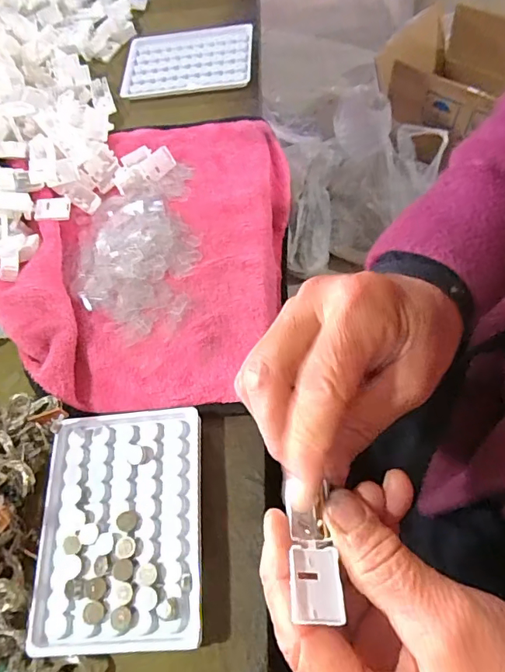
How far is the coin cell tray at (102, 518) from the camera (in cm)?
28.2
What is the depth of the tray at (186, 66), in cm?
48.4
